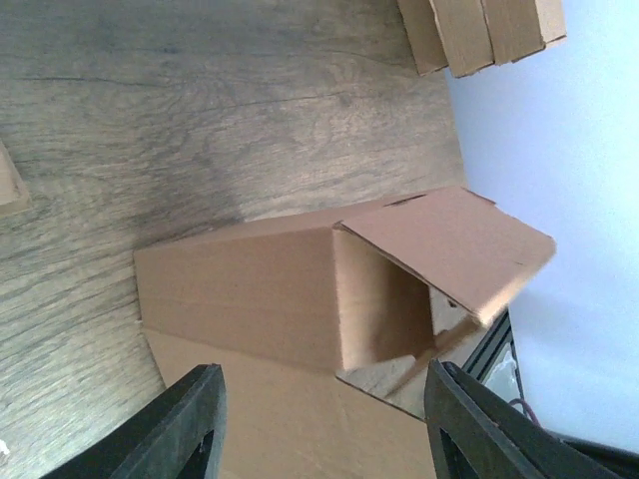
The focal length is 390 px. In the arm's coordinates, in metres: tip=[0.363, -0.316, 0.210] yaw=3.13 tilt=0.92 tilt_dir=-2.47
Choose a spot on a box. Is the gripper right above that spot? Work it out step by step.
Box: at (296, 299)
Where the gripper would land: (89, 324)
Gap right in the picture ≈ 0.025 m
Gap up in the picture ≈ 0.019 m
Picture right, in the arm's axes = (cos(yaw), sin(yaw)) = (cos(3.13), sin(3.13)) = (-1.000, 0.012)
Picture up, in the arm's axes = (-sin(yaw), cos(yaw)) = (-0.012, -1.000)
Move = gap right × picture right + gap up × picture up = 0.025 × (-1.000, 0.012) + 0.019 × (-0.012, -1.000) = (-0.025, -0.019) m
New position = tip + move = (0.363, -0.316) + (-0.025, -0.019) = (0.338, -0.335) m
Length of the move = √((-0.025)² + (-0.019)²) = 0.031 m
Lined up (within 0.02 m)? 0.031 ≥ 0.02, so no
